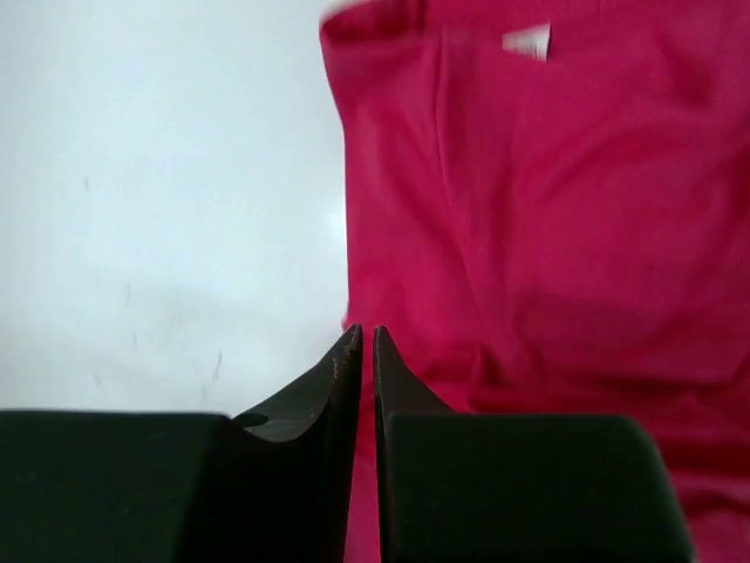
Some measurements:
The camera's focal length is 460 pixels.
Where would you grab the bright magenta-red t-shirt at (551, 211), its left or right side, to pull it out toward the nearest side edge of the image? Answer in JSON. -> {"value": "right"}
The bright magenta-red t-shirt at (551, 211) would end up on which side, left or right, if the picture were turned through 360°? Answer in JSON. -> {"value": "right"}
